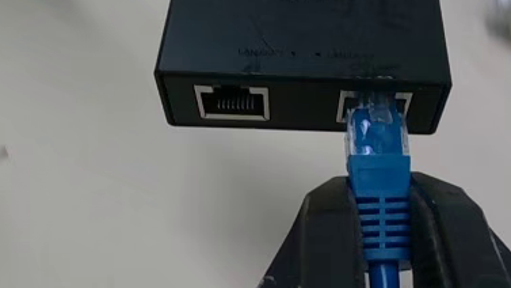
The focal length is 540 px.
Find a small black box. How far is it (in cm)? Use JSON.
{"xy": [293, 21], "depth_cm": 10.9}
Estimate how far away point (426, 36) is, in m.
0.11
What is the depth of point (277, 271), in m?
0.07
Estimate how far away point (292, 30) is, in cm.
10.8
